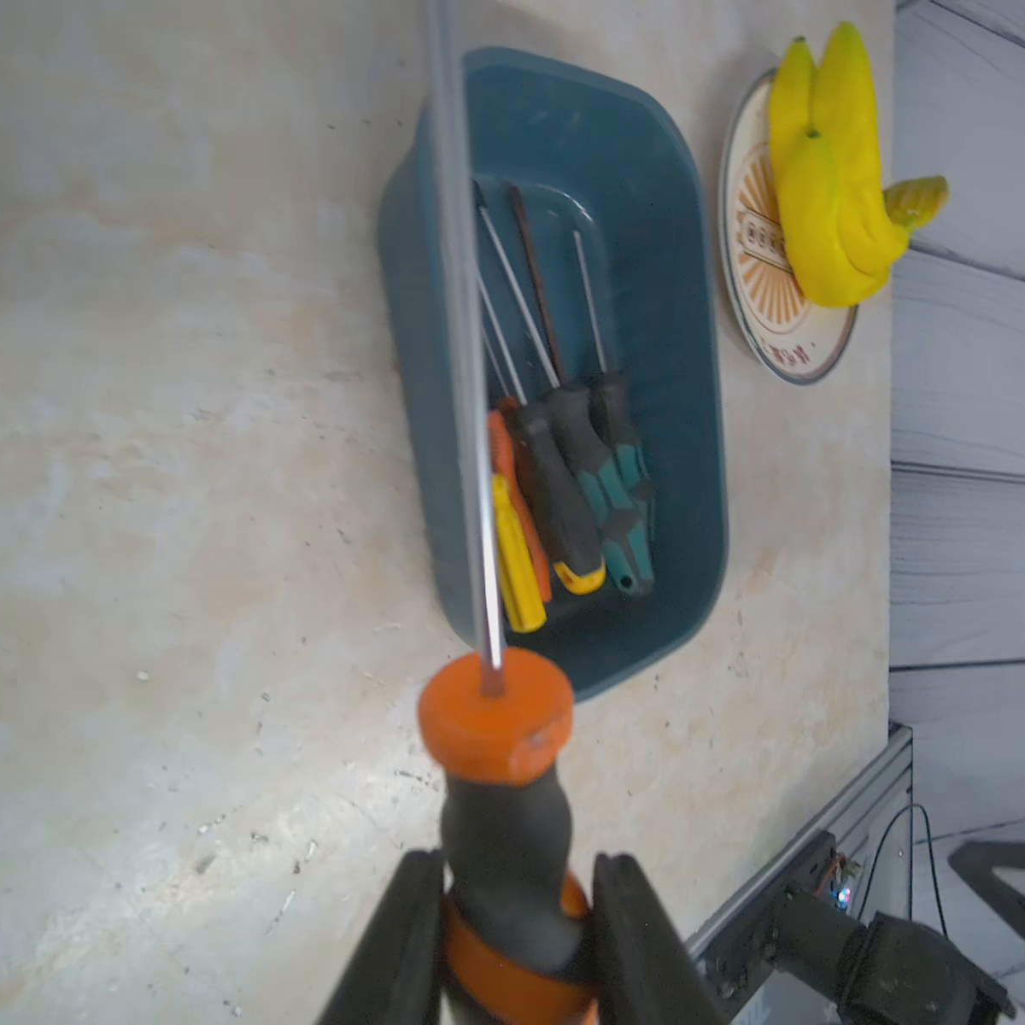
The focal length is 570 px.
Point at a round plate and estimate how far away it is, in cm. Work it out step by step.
Pixel: (798, 336)
Opposite edges: (732, 124), (819, 379)
Size in the image = √((819 − 732)² + (379 − 124)²) = 269 px
Physical size ≈ 19.1 cm
Depth = focal length × physical size ÷ size in the image = 570 × 19.1 ÷ 269 = 40.5 cm
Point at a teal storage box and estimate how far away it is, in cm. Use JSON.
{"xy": [576, 137], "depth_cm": 25.8}
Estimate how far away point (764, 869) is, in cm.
50.1
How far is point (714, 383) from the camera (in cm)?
29.1
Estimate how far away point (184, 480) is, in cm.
21.4
